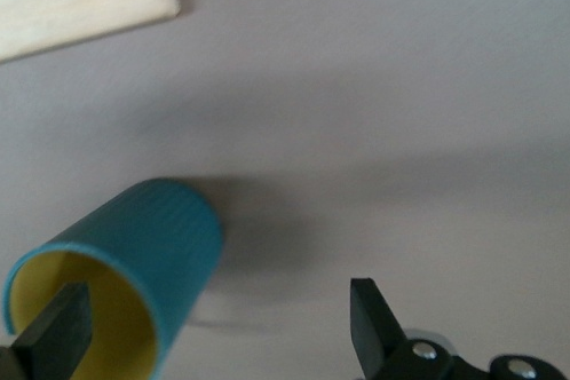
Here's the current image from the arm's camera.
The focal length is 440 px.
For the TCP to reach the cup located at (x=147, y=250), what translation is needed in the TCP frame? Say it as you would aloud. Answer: Three centimetres left; zero centimetres up; three centimetres forward.
